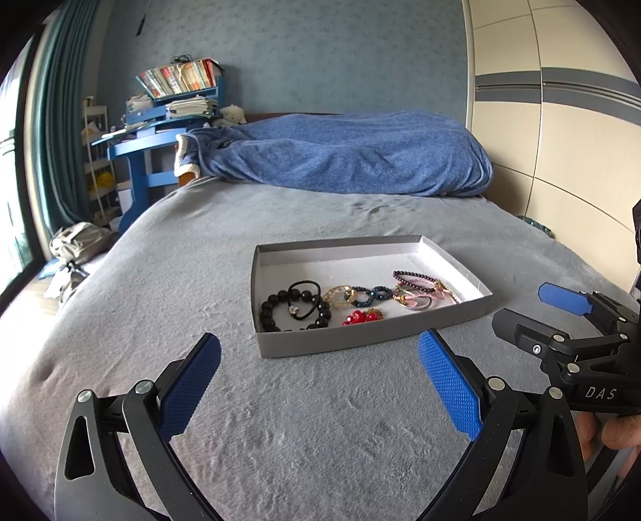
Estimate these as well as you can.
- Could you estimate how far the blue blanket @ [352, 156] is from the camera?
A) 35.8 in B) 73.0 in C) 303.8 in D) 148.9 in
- A)
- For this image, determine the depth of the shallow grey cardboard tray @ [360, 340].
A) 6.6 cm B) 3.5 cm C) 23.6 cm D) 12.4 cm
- C)
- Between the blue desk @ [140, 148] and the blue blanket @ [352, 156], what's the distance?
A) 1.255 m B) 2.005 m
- A)
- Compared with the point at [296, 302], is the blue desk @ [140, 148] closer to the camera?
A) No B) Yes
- A)
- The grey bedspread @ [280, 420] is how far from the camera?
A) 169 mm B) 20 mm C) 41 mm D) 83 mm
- A)
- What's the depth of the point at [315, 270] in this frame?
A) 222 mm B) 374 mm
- B)
